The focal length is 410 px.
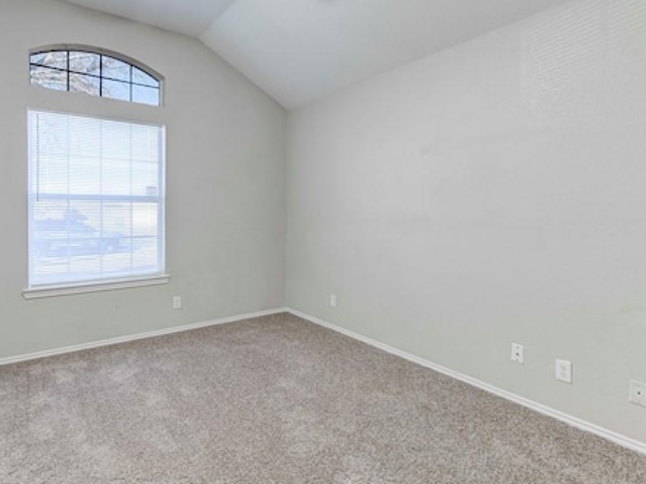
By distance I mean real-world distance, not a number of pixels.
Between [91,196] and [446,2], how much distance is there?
3059 millimetres

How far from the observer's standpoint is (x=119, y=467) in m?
1.87

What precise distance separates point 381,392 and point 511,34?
2.41 metres

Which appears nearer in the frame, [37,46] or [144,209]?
[37,46]

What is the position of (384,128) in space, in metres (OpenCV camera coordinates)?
(0.51, -0.97, 3.48)

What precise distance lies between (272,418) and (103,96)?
2.92 metres

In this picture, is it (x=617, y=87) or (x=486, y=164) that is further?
(x=486, y=164)

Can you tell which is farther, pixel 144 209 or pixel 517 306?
pixel 144 209

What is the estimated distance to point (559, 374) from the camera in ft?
8.29

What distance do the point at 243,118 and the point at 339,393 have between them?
286 centimetres

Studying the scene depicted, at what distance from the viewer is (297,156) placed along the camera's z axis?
4.40m

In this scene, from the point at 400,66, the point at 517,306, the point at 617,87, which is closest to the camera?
the point at 617,87

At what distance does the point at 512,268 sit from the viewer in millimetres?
2707

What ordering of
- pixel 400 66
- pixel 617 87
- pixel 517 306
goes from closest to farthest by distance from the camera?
1. pixel 617 87
2. pixel 517 306
3. pixel 400 66

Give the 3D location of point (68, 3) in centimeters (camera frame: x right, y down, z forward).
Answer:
(-208, -194, 303)

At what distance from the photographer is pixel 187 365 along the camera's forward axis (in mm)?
3071

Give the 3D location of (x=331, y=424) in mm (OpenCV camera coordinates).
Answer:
(35, 1003, 2346)

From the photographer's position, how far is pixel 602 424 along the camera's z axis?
93.3 inches

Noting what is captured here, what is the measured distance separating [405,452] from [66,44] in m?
3.77

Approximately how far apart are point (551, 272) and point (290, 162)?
2.80 meters

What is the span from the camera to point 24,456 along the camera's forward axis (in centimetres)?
190

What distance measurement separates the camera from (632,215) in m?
2.20

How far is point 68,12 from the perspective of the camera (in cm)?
305
